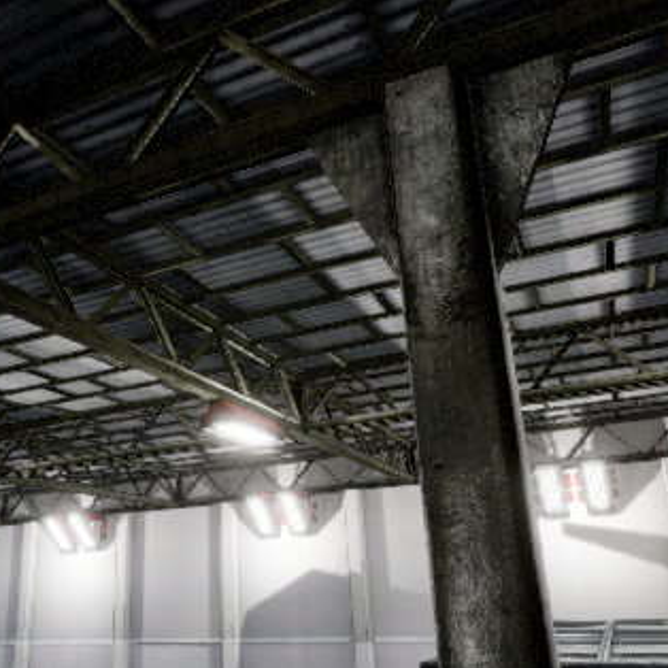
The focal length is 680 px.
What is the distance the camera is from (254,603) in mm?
19130

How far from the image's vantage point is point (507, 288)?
30.8ft

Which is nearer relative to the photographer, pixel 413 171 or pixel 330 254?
pixel 413 171

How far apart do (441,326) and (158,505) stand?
18.6 metres

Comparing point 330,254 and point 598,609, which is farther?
point 598,609

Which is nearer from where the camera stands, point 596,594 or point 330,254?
point 330,254

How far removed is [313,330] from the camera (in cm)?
1027

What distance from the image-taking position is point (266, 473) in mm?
20321

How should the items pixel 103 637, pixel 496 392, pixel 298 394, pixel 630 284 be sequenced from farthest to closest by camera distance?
pixel 103 637
pixel 298 394
pixel 630 284
pixel 496 392

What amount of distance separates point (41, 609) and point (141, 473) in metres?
6.15

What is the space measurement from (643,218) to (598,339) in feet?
10.2

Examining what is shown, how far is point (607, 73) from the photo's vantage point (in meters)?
5.64

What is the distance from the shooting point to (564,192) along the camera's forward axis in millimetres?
7275

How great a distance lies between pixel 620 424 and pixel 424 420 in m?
15.7

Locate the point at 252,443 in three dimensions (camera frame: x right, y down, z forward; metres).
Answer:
(-1.34, 1.78, 10.72)

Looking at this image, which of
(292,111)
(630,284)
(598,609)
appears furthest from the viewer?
(598,609)

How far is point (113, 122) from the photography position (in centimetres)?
564

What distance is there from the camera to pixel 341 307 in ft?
31.7

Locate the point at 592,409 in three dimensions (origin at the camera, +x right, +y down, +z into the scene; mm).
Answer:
(6028, 1845, 16545)

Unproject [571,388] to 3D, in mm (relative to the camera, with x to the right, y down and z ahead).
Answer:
(3517, 855, 10524)

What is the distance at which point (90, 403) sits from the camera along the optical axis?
13413mm

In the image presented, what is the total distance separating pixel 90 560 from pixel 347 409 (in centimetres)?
1248

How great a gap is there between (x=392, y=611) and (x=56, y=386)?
10746mm
